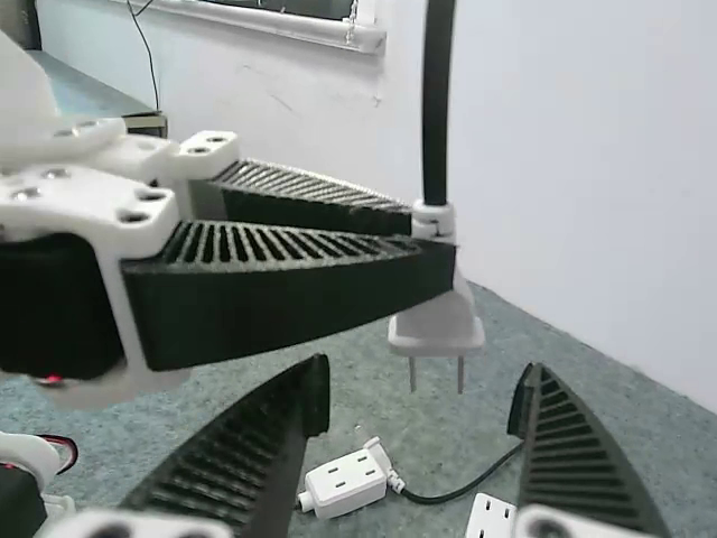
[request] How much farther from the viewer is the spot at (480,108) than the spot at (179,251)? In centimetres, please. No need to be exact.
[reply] 49 cm.
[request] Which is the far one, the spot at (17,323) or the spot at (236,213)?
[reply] The spot at (236,213).
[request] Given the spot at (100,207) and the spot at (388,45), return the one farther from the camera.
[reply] The spot at (388,45).
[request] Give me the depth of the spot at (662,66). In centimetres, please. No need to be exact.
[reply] 45 cm.
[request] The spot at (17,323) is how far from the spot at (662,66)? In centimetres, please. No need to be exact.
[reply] 52 cm.
